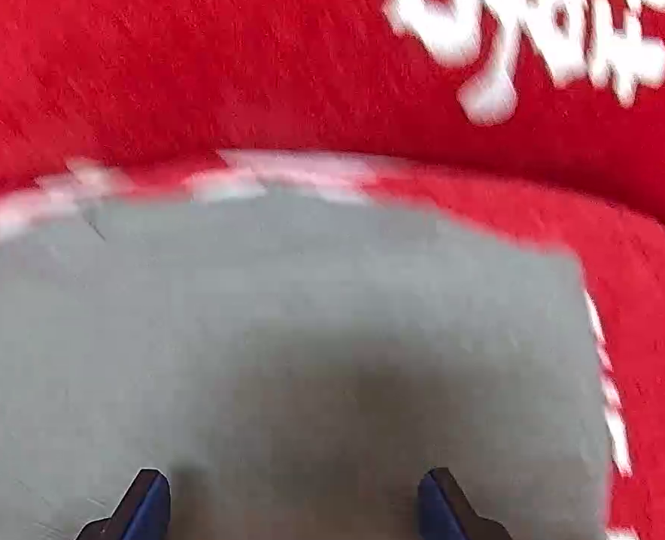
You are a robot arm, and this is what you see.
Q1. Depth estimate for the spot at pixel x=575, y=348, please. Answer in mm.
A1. Approximately 172 millimetres

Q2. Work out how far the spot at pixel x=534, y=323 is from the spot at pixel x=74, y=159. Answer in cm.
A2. Approximately 34.5 centimetres

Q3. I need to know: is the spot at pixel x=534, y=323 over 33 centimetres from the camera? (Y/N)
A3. N

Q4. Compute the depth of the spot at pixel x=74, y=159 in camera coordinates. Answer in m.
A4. Approximately 0.329 metres

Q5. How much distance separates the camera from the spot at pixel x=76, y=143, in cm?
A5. Approximately 31.8 centimetres

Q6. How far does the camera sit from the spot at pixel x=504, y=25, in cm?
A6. Approximately 24.3 centimetres

